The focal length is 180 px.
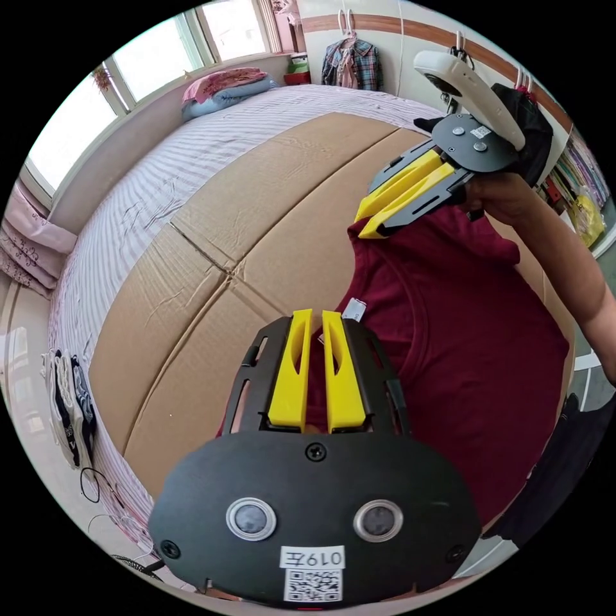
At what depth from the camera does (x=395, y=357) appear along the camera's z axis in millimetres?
272

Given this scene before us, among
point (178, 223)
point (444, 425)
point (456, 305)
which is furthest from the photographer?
point (178, 223)

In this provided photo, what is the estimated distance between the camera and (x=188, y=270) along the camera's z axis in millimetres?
384

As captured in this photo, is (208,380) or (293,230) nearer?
(208,380)

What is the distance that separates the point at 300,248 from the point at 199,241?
0.920 feet

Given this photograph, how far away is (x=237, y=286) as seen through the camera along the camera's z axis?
0.36m

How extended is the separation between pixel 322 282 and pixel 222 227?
305 mm

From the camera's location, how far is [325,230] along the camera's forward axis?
368mm

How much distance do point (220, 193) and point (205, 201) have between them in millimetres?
56

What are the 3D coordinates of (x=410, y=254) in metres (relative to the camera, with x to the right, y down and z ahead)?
(0.199, -0.115, 0.318)

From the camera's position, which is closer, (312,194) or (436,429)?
(436,429)

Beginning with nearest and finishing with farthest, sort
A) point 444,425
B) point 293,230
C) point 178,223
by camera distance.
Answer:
point 444,425
point 293,230
point 178,223

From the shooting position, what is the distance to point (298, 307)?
329 millimetres

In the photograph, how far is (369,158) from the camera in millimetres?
438

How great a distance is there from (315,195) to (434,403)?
1.702 feet

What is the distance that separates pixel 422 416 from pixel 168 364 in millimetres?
524

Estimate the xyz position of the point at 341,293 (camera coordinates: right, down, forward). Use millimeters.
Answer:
(56, -34, 324)

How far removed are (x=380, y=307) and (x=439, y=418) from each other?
228mm

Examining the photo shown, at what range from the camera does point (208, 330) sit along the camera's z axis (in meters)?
0.34

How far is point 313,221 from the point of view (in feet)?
1.24

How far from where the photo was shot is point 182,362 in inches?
12.82

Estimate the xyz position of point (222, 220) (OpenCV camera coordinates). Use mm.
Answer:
(-233, -245, 414)

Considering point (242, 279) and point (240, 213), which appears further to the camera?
point (240, 213)
